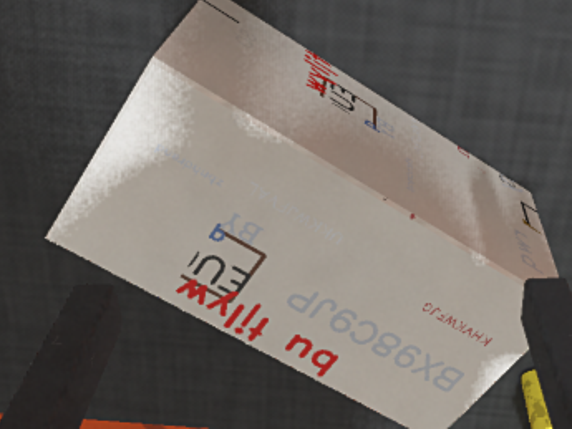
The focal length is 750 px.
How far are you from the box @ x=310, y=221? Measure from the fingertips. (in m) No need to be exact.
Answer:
0.02 m.
